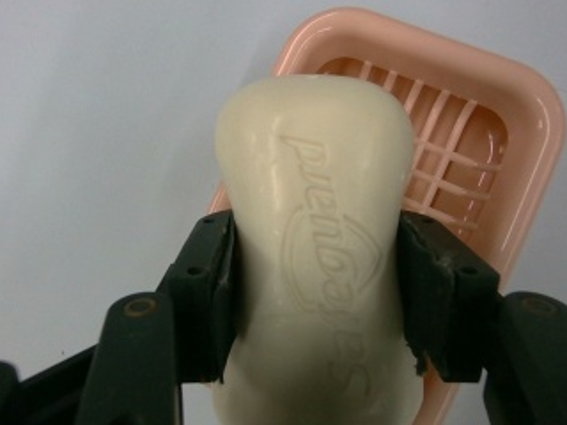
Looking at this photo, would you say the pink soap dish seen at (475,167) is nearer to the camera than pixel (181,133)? Yes
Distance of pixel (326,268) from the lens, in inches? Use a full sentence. The range from the camera to pixel (326,268) is 3.3 in.
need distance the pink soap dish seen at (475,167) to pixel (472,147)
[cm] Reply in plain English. Straight-line distance, the pink soap dish seen at (475,167) to pixel (472,147): 0.8 cm.
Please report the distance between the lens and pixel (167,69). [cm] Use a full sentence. From the viewpoint of this photo, pixel (167,69) is 16.0 cm away.
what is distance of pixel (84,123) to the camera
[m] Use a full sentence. The camera sees pixel (84,123) at a depth of 0.163 m.
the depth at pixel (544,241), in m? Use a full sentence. The camera sees pixel (544,241) at a depth of 0.139 m.
